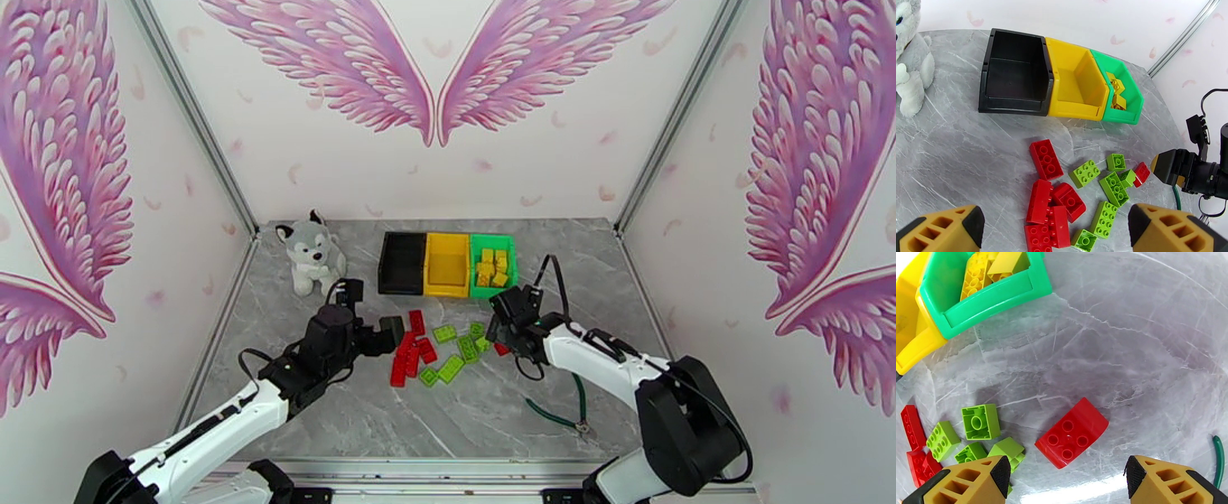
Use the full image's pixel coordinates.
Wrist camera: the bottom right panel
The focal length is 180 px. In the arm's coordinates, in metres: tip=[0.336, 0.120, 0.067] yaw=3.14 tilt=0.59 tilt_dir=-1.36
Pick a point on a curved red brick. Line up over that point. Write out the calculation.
Curved red brick: pixel (1072, 433)
Going straight down, the gripper lands at: (1077, 446)
Offset right in the image ≈ -0.003 m
Offset up in the image ≈ 0.011 m
Image right, in the arm's axes = (cos(yaw), sin(yaw)) = (cos(3.14), sin(3.14)) = (-1.000, 0.002)
Image up, in the arm's axes = (-sin(yaw), cos(yaw)) = (-0.002, -1.000)
Move = offset right * image right + offset up * image up = -0.003 * (-1.000, 0.002) + 0.011 * (-0.002, -1.000) = (0.003, -0.011) m
Target = tip + move = (0.336, 0.120) + (0.003, -0.011) = (0.339, 0.109) m
Distance to move = sqrt(0.003^2 + (-0.011)^2) = 0.011 m
Lined up to begin with (within 0.02 m)? 0.011 < 0.02, so yes
